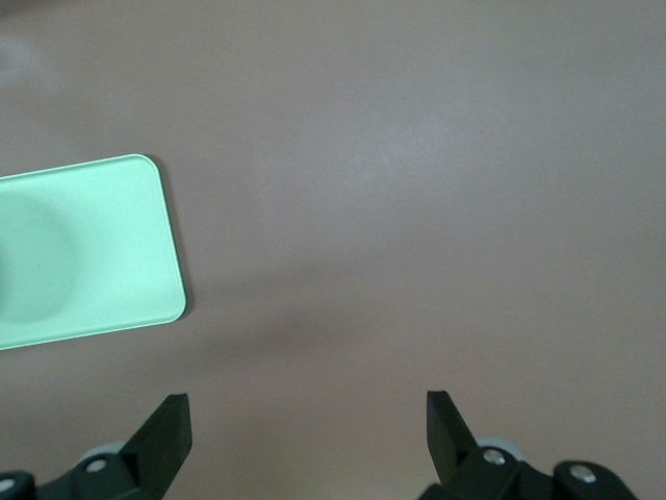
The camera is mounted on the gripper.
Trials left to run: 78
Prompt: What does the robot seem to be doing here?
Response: The gripper is held open above a table, but it isn't clear what task it is doing.

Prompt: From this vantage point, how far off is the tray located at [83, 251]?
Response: 62.9 cm

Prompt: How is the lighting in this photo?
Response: The light is soft and a bit dim, with a faint glare on the surface.

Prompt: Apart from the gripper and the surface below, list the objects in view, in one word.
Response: Tray

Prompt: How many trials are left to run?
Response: There are 78 trials left to run.

